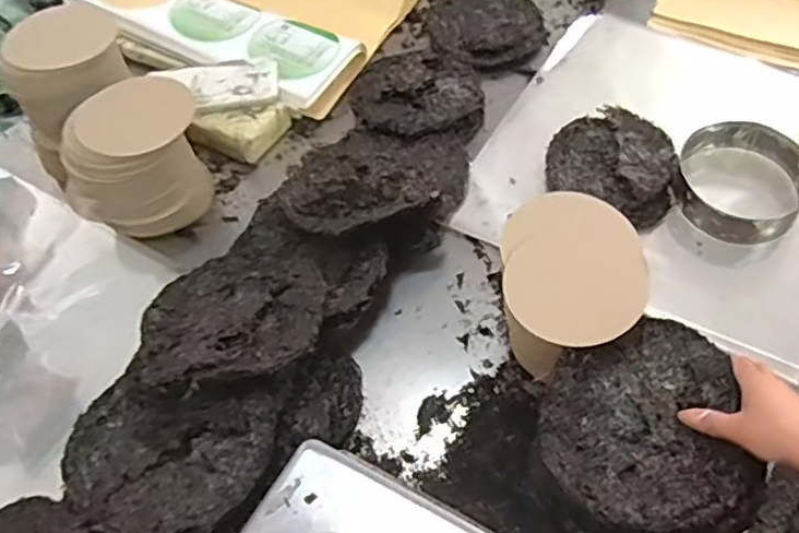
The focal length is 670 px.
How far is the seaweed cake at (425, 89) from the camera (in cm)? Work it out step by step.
Edges: (348, 99), (482, 89)
True size ≈ 20.5 cm
Size in the image = √((482 − 348)² + (99 − 89)²) = 134 px
Distance = focal length × true size / size in the image = 670 × 20.5 / 134 = 102.5 cm
